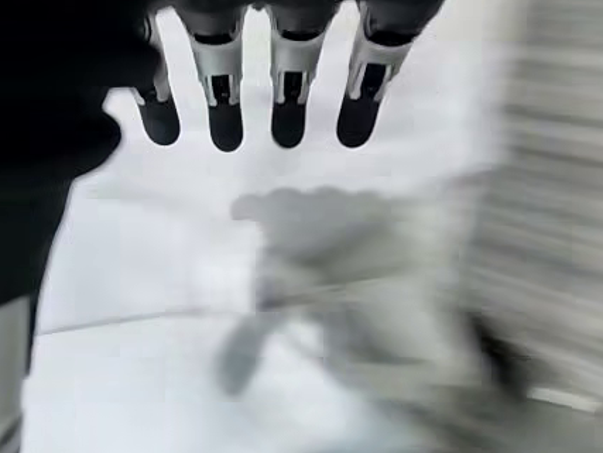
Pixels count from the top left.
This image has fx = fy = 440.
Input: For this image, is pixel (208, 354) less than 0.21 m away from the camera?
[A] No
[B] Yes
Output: A
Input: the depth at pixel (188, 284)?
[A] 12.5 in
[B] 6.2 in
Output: A
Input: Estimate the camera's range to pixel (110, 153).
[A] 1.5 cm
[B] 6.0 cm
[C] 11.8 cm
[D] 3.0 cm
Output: B
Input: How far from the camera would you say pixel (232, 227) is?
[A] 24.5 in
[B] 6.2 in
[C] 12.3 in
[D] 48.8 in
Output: C
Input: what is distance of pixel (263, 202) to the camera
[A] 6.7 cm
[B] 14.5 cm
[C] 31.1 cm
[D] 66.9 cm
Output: C
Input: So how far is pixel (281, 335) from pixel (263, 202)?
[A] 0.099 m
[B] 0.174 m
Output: A
